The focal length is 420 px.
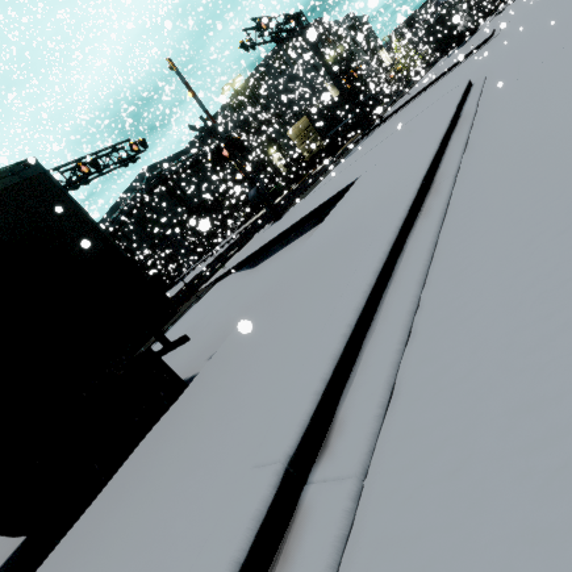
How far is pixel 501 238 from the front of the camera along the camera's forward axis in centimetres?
346

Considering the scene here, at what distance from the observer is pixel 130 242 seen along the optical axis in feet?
179

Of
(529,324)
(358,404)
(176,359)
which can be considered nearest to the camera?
(529,324)

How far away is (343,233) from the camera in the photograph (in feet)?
22.2

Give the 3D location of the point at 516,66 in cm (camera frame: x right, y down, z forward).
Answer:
(592, -557, 1087)

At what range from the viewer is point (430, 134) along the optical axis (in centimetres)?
919

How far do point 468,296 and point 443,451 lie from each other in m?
1.44

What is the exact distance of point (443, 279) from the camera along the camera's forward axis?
11.7 feet

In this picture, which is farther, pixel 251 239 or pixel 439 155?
pixel 251 239

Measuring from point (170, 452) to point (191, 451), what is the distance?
44 cm

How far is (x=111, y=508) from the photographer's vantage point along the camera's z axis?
3693 millimetres

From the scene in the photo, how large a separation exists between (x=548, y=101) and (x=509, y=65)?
7306 mm

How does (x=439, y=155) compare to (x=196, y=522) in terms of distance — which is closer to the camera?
(x=196, y=522)

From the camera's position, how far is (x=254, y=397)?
11.6 feet

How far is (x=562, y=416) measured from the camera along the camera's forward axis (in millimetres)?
1681

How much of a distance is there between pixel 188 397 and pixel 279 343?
1455 millimetres

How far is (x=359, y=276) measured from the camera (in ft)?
13.6

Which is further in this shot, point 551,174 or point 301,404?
point 551,174

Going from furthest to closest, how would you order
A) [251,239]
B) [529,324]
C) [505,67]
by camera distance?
[251,239] → [505,67] → [529,324]

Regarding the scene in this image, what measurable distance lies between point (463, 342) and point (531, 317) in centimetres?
44

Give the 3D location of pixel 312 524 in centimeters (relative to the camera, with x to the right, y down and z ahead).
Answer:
(14, 125, 208)

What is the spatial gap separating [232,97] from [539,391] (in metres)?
72.3

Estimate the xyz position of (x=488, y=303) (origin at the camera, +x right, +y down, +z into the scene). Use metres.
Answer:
(1.40, 0.12, 2.79)
